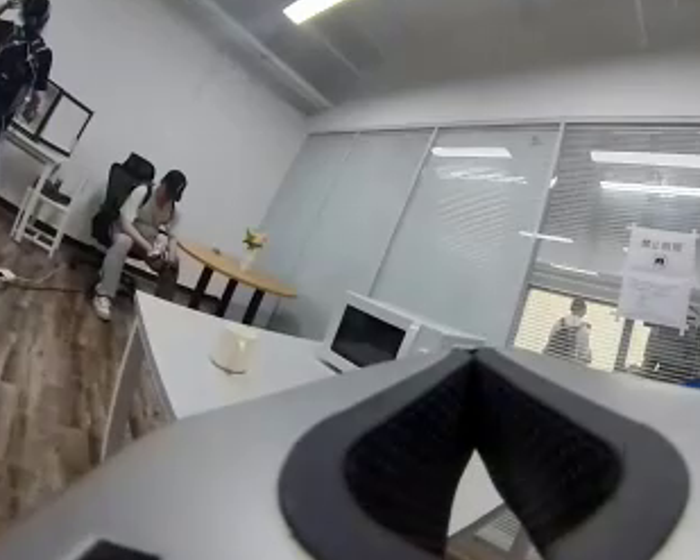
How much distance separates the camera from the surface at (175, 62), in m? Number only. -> 3.15
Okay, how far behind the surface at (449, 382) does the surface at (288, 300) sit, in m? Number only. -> 3.09
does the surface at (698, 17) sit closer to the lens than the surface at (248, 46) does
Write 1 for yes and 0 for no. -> 1
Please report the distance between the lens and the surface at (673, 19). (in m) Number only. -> 1.14
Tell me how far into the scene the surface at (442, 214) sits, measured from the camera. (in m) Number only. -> 2.23
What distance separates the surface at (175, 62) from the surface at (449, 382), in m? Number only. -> 4.22
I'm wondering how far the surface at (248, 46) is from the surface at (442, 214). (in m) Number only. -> 2.87
